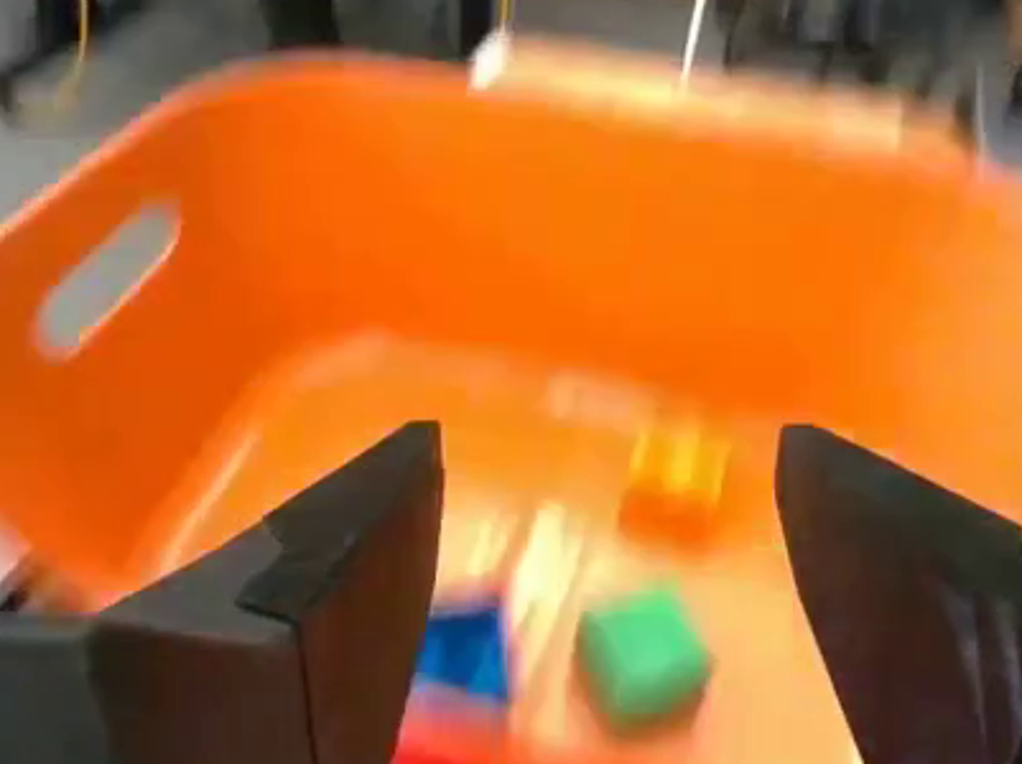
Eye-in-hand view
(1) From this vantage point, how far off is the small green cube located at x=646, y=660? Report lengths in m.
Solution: ~0.220 metres.
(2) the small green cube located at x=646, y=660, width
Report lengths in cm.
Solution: ~3.3 centimetres.
